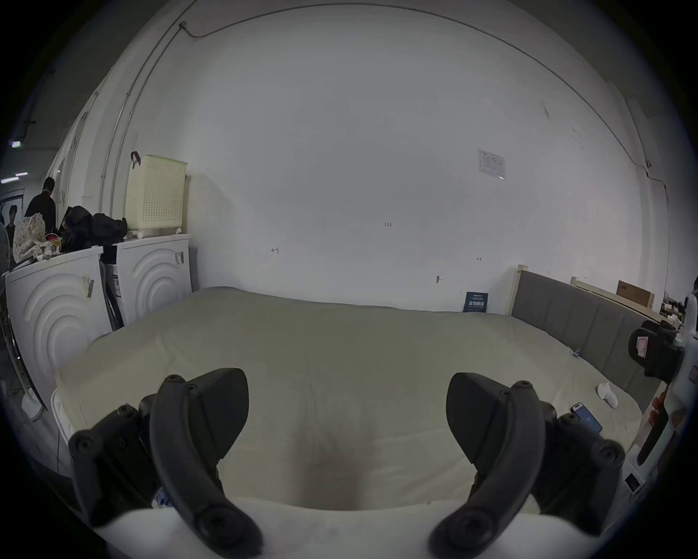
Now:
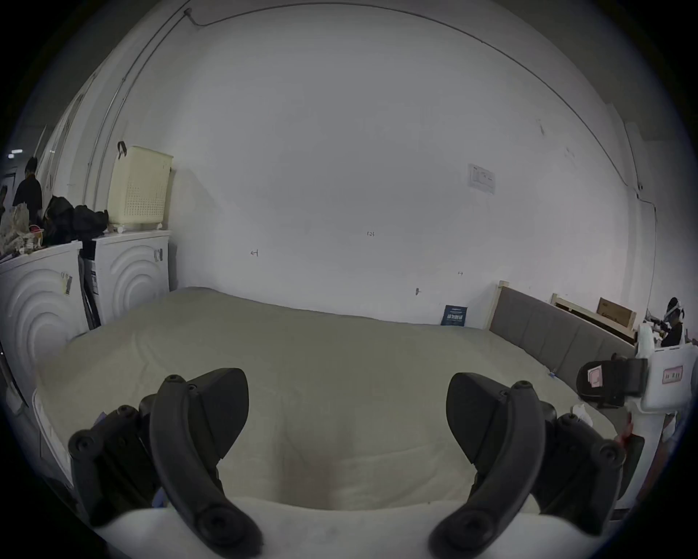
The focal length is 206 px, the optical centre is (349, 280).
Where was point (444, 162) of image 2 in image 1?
[454, 150]
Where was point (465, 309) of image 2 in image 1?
[486, 295]
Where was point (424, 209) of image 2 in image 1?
[438, 197]
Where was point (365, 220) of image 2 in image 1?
[381, 212]
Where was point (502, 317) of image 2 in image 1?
[523, 302]
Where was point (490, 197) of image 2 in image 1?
[502, 182]
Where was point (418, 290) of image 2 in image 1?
[439, 278]
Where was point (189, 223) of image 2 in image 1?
[208, 226]
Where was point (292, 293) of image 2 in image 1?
[313, 287]
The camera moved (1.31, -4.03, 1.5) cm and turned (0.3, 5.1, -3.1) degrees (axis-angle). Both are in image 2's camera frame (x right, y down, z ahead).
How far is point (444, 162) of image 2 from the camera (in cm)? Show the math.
In image 1: (454, 150)
Lens distortion: too large to triangulate
Depth by eye ≈ 103.8 cm
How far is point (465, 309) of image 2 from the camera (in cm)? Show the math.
In image 1: (486, 295)
Lens distortion: too large to triangulate
Depth by eye ≈ 124.0 cm
